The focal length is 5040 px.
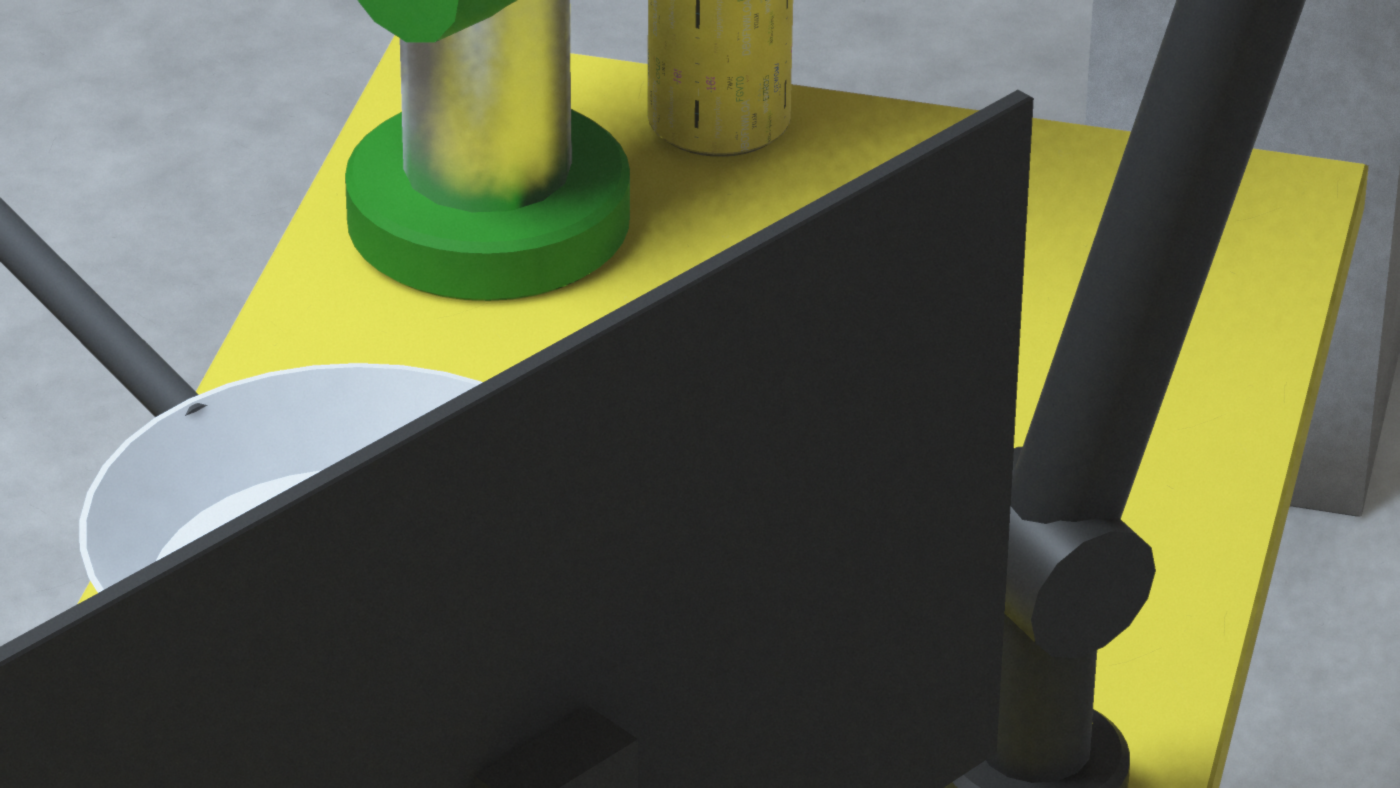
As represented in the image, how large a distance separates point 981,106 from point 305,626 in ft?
7.997

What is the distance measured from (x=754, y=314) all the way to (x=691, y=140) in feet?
2.705

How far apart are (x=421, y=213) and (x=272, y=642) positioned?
0.848 meters

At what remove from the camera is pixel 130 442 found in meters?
2.305

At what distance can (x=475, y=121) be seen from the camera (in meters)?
2.446

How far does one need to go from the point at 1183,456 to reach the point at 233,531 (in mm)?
856

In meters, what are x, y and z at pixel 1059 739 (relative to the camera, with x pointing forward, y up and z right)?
(2.120, -0.145, 0.151)

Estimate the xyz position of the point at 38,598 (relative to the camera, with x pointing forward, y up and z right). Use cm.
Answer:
(352.3, -14.3, -46.2)

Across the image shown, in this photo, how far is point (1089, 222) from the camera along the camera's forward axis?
2.537 meters

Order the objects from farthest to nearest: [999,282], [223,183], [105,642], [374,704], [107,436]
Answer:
[223,183], [107,436], [999,282], [374,704], [105,642]

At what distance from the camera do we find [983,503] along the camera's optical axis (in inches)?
75.49

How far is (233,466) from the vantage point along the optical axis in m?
2.342

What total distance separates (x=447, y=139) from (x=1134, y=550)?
52.9cm

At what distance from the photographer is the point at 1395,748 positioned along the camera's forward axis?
3404 mm

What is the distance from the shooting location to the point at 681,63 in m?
2.552

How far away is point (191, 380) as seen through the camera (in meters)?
3.734

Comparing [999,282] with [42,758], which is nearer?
[42,758]

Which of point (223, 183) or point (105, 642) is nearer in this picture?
point (105, 642)

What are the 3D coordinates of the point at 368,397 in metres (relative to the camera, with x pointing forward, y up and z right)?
(2.355, -0.002, -0.155)

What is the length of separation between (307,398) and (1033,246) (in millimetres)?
395

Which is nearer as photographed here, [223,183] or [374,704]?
[374,704]

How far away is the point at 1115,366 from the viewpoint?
2.026m

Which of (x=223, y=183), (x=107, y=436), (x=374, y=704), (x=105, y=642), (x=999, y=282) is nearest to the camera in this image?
(x=105, y=642)
